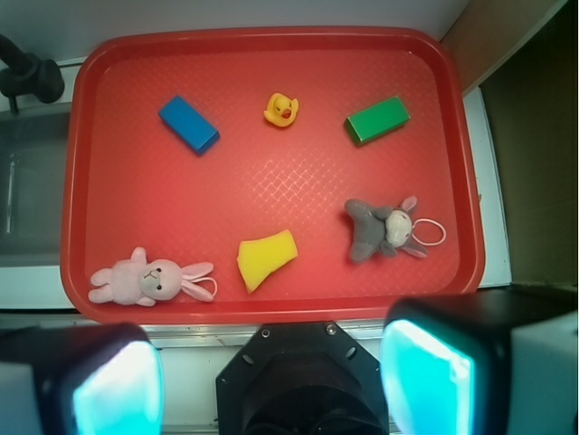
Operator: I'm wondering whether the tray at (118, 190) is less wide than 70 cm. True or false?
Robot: true
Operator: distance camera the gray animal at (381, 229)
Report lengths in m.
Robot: approx. 0.276 m
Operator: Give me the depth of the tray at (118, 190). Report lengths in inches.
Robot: approx. 11.6 in
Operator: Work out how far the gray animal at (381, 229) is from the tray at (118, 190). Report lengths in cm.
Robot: approx. 25.9 cm
